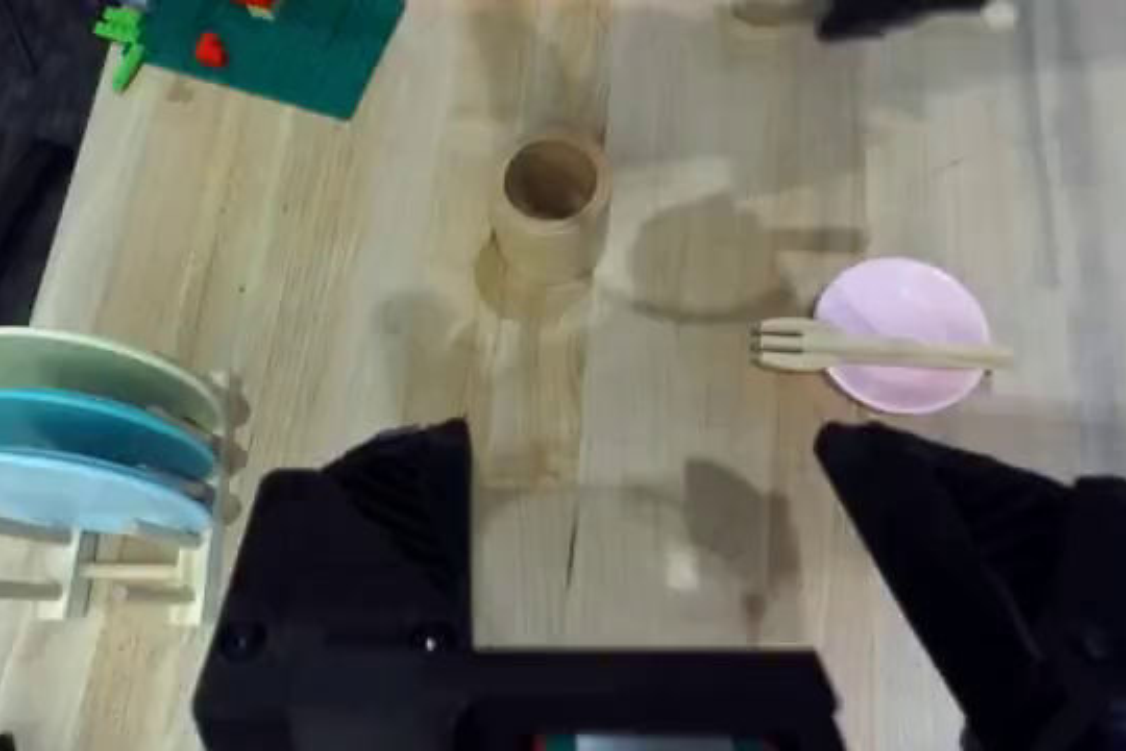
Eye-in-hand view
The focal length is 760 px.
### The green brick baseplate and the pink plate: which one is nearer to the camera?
The pink plate.

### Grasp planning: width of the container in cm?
5.2 cm.

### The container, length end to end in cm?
7.5 cm.

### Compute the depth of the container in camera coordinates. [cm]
39.2 cm.

